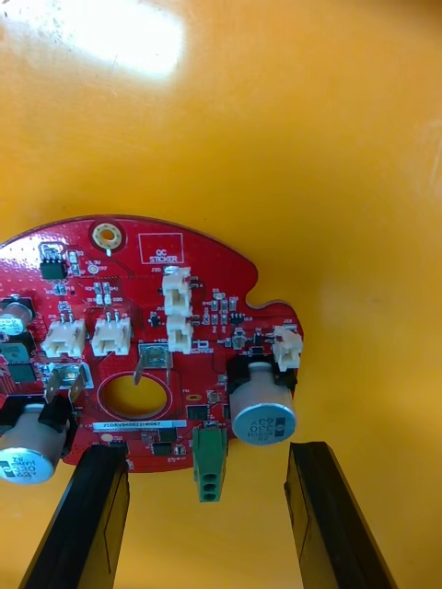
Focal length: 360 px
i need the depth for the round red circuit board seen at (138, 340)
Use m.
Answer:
0.09 m.
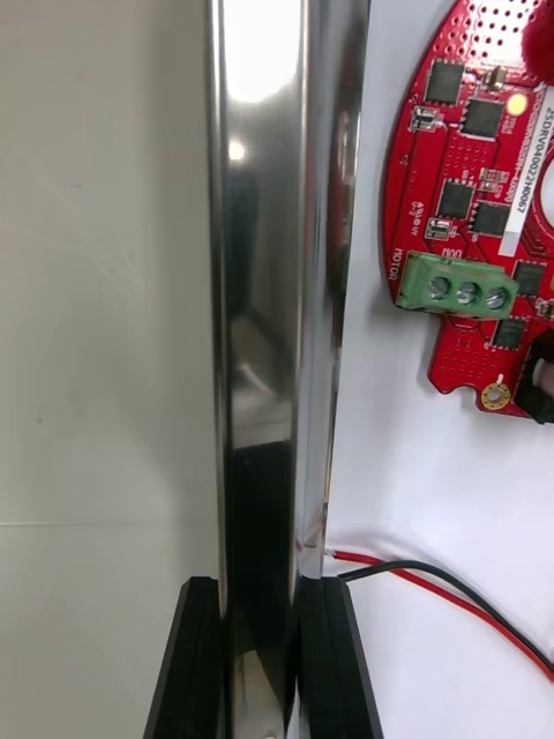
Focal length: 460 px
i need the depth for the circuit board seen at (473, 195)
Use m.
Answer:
0.10 m.
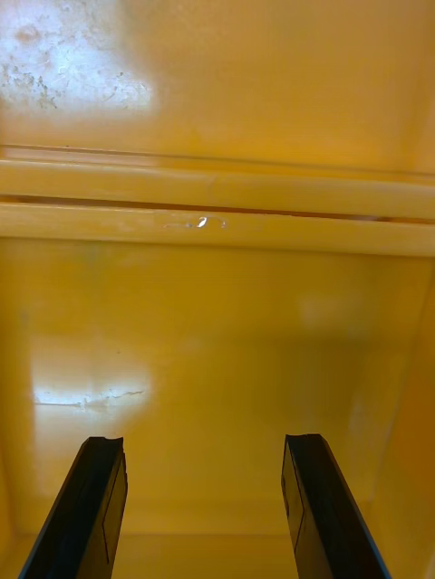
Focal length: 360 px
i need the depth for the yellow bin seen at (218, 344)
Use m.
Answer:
0.25 m.
